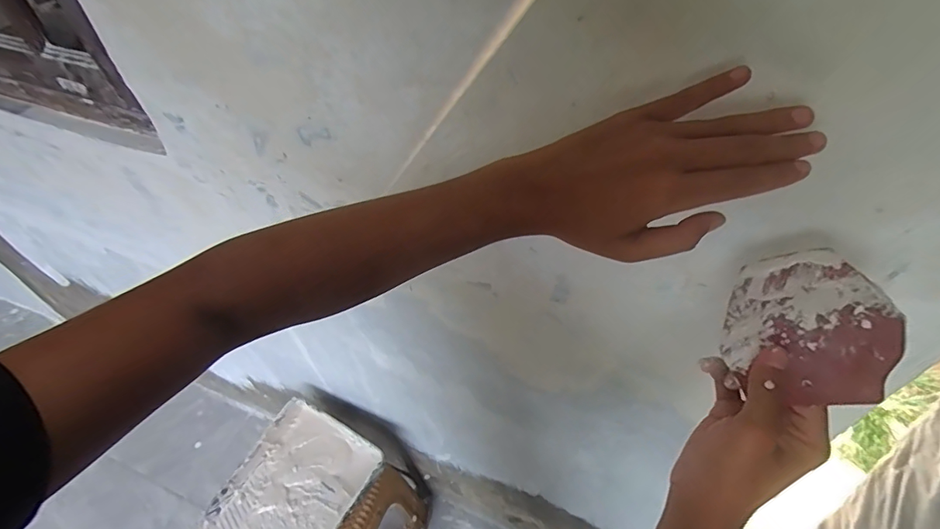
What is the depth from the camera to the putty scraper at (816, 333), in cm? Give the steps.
Opposite edges: (723, 326), (905, 326)
True span across the view ≈ 12.1 cm
Apparent span = 905 - 723 = 182 px
Focal length ≈ 460 px
Depth = focal length · true span / apparent span = 460 · 12.1 / 182 = 30.6 cm
